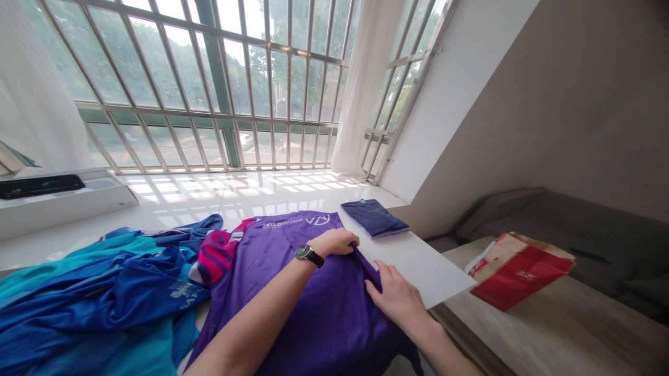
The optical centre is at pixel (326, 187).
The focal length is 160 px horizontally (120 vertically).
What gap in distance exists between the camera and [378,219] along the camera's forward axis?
0.553 m

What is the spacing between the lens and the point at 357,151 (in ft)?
3.588

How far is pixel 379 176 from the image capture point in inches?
41.02

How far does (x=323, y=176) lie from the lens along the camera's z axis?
3.855ft

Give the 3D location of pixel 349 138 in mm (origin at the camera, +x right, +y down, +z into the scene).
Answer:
(152, -419, 1050)

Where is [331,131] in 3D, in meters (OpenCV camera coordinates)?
(0.038, -0.520, 1.147)

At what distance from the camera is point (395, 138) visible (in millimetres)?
899

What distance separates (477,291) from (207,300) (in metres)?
0.880

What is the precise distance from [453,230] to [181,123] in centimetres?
199.1

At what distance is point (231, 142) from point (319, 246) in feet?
3.455

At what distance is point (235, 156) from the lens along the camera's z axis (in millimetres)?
1099

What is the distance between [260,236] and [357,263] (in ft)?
0.955

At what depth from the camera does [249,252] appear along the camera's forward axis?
1.392 feet

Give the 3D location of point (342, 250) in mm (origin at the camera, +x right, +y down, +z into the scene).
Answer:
(38, 192, 372)

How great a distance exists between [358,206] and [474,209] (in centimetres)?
101.9

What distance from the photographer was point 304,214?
0.604 meters

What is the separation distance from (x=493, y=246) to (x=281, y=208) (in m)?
1.385

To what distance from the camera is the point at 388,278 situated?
32.8cm
